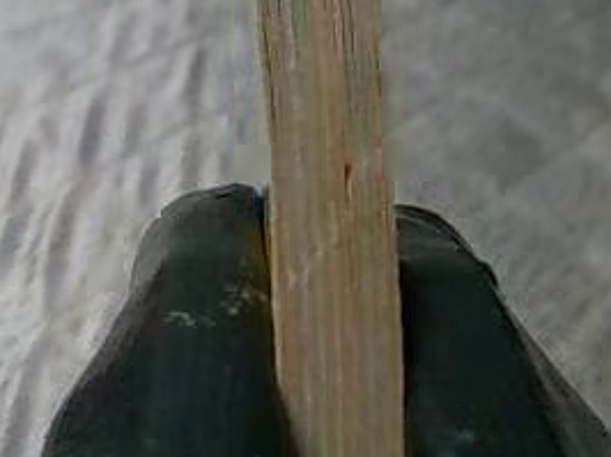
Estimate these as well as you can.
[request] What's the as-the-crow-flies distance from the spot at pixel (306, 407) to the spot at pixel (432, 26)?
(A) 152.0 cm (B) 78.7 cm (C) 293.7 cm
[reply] (B)
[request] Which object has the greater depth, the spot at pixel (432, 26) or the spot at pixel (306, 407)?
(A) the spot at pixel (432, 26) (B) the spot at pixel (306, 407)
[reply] (A)
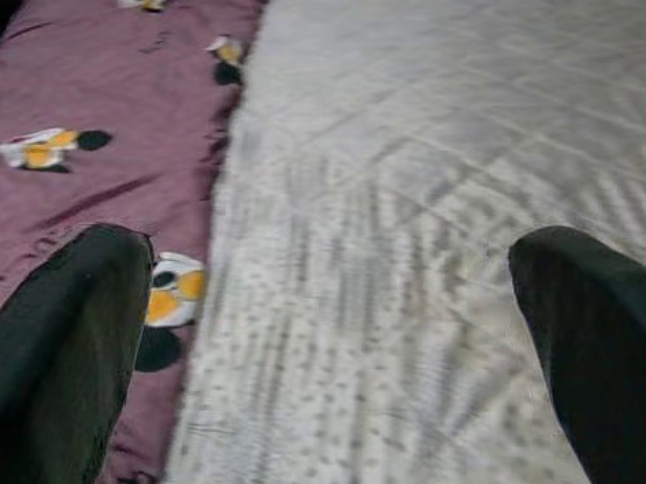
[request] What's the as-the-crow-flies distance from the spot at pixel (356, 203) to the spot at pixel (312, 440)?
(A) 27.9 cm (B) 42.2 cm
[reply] (A)
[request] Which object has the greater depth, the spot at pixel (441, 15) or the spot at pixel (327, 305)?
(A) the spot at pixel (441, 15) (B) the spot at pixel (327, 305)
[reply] (A)
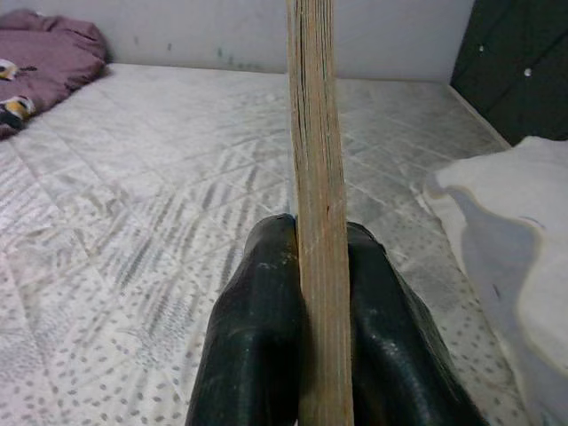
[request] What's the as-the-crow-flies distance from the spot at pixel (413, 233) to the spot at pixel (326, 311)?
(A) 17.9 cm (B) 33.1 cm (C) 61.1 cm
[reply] (C)
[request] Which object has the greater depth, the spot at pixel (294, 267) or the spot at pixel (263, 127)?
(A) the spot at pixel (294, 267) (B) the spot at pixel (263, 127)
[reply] (B)
